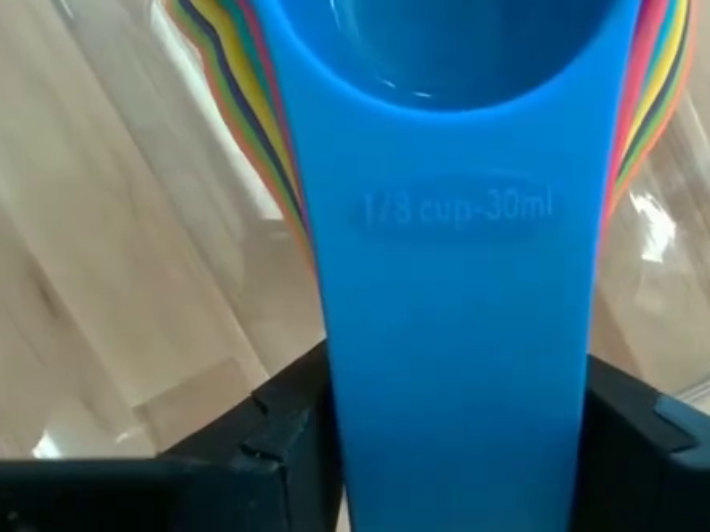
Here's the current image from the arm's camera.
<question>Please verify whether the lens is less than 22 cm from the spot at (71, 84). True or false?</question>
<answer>True</answer>
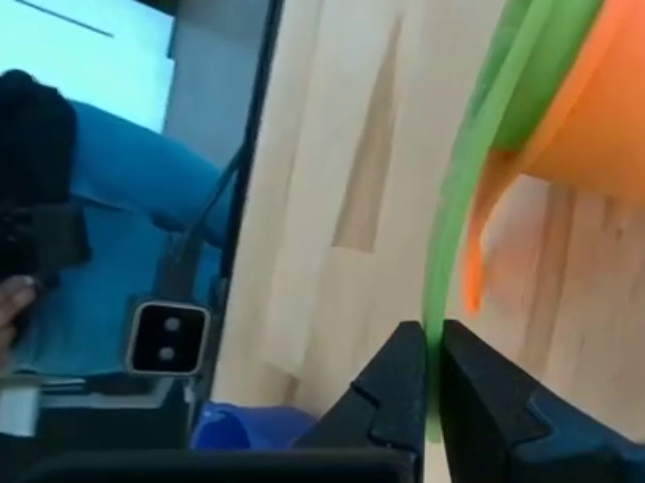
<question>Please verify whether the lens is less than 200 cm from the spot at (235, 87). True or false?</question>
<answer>False</answer>
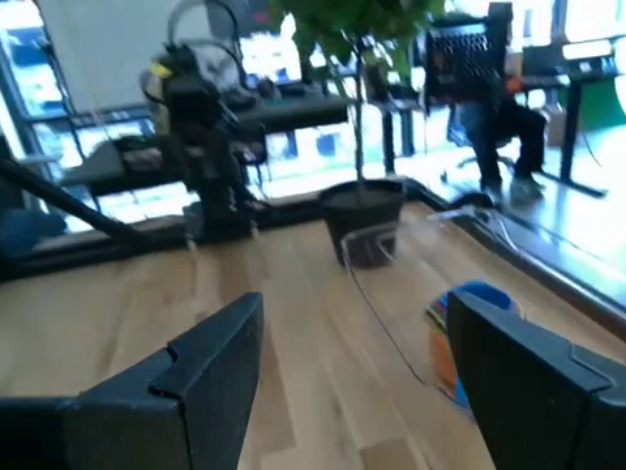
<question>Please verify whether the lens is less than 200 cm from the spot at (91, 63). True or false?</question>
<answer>False</answer>
